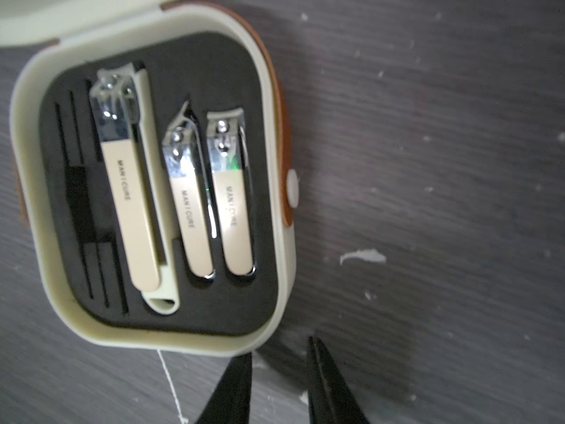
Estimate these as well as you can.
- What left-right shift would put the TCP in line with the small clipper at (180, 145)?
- 0.035 m left
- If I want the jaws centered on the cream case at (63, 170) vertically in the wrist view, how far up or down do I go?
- 0.062 m up
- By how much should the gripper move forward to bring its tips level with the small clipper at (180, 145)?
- roughly 0.014 m
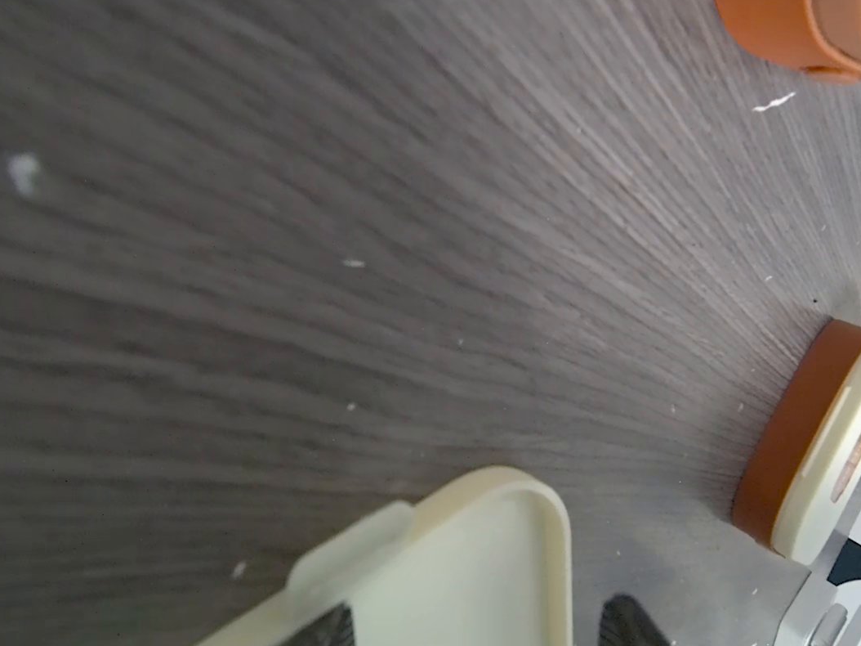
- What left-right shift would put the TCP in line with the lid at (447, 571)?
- 0.003 m left
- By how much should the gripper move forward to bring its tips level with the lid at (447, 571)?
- roughly 0.017 m
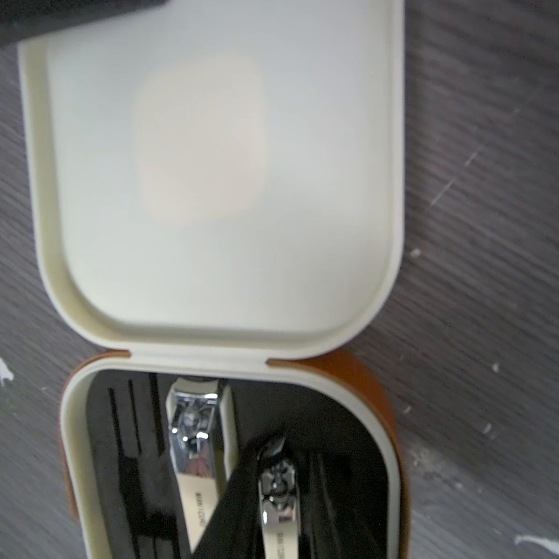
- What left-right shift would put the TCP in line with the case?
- 0.022 m left
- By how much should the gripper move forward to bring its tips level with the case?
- roughly 0.028 m
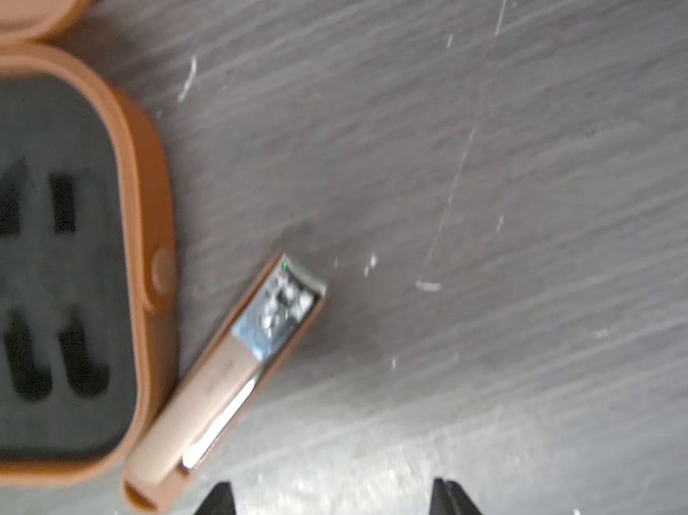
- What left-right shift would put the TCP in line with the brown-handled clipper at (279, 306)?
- 0.021 m left
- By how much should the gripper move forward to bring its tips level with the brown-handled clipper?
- roughly 0.038 m
